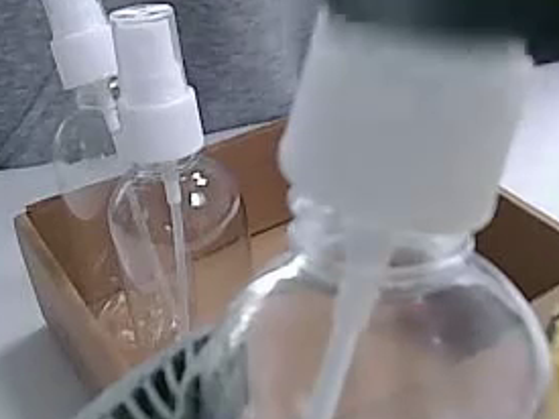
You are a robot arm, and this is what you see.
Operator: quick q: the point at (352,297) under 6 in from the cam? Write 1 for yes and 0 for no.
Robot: 1
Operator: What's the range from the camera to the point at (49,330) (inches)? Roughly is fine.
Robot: About 14 in from the camera.
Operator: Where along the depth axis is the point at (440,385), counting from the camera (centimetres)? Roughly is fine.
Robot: 10 cm or so.
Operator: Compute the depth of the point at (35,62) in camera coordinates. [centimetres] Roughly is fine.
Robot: Somewhere near 42 cm.
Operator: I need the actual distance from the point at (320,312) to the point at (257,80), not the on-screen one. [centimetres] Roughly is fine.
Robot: I'd say 35 cm.
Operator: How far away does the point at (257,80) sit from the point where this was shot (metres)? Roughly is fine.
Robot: About 0.45 m from the camera.
